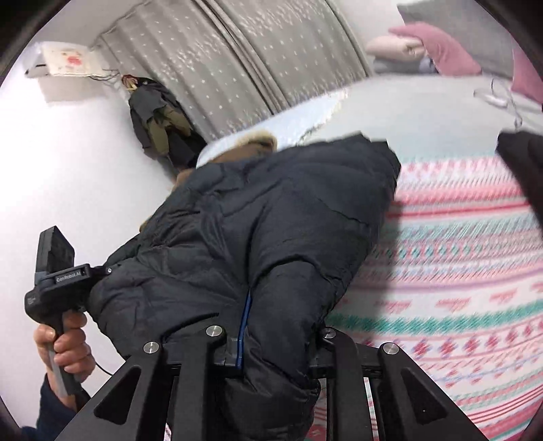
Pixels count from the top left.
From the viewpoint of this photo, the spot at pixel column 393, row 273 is 20cm away.
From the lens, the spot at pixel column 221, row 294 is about 14cm away.
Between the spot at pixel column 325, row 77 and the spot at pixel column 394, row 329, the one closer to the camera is the spot at pixel column 394, row 329.
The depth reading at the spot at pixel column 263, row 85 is 165cm.
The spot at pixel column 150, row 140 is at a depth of 150cm.
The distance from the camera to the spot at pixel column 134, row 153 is 145cm.
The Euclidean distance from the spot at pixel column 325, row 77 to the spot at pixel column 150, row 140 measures 183cm.
